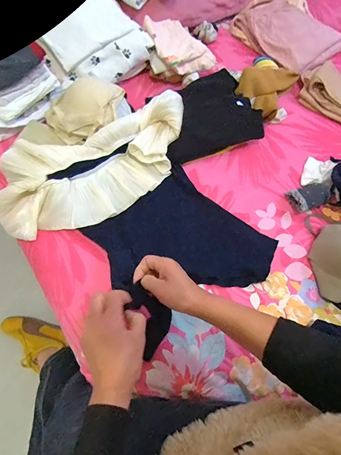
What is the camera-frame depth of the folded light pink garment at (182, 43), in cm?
74.6
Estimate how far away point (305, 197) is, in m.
0.598
